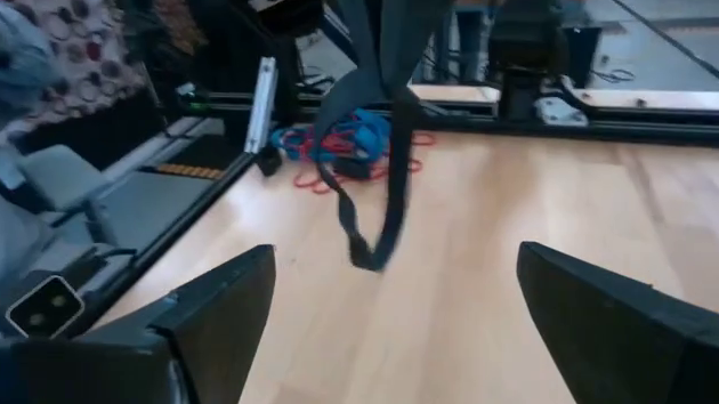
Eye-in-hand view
Question: How far is the spot at pixel (649, 86) from where the picture was taken? Give it in millimetres. Answer in JSON.
Answer: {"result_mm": 2532}

Question: How far is the spot at pixel (194, 151) from where the picture was taken? Give it in millimetres. Answer in JSON.
Answer: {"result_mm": 2426}

Question: How far is the spot at pixel (621, 336) from where the picture was taken? Give it in millimetres. Answer in JSON.
Answer: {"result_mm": 69}

Question: How far is the spot at pixel (591, 211) from where the picture was taken? Give it in millimetres. Answer in JSON.
Answer: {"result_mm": 383}

Question: How far is the spot at pixel (137, 259) from where the picture was taken? Give it in millimetres. Answer in JSON.
Answer: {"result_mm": 378}

Question: How far is the spot at pixel (228, 297) from where the picture was taken? Give it in millimetres. Answer in JSON.
Answer: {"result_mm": 77}

Question: what is distance between the spot at pixel (591, 211) and the spot at pixel (228, 297)
Give it in millimetres. Answer in JSON.
Answer: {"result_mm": 406}

